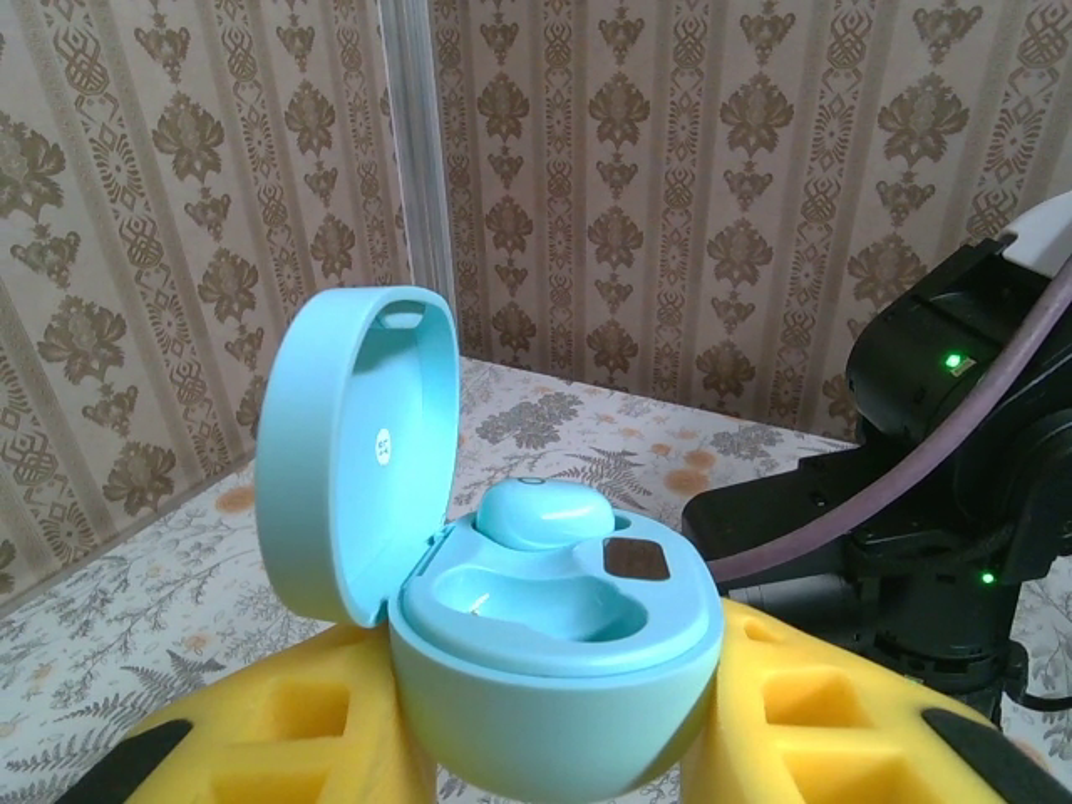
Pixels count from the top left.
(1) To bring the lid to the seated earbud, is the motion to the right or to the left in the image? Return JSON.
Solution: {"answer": "right"}
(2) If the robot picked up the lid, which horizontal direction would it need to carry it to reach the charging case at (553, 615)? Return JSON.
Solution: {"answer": "right"}
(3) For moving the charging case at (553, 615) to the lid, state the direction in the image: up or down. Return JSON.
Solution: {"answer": "up"}
